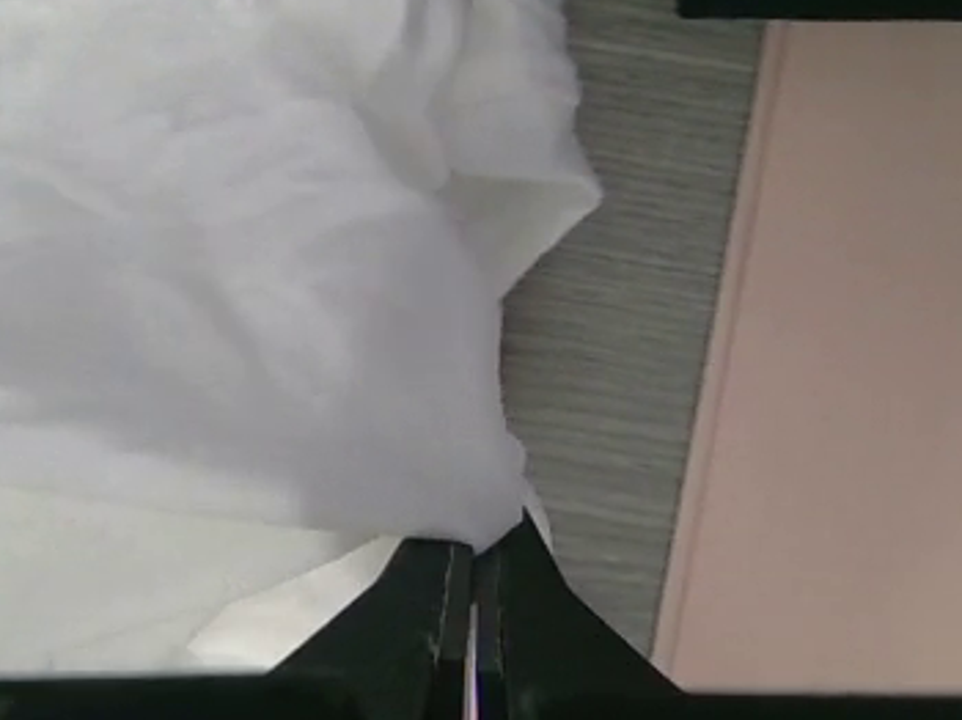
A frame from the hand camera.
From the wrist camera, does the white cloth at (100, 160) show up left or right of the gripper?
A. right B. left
B
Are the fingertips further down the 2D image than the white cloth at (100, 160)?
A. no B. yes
B
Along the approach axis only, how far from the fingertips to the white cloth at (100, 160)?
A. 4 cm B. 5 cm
B
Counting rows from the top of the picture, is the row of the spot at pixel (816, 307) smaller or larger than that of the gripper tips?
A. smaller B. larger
A
